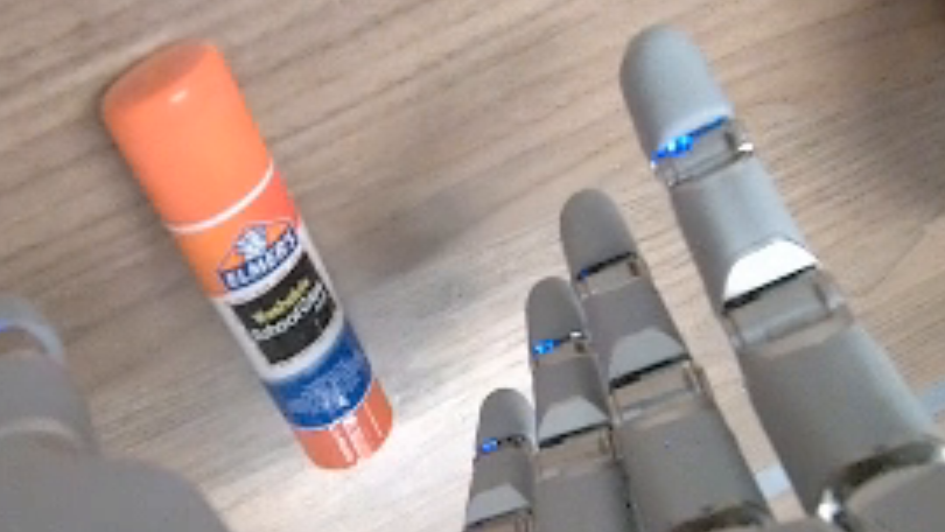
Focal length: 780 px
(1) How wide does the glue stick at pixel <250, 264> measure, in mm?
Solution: 26 millimetres
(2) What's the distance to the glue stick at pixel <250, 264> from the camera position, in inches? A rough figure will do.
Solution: 7 inches
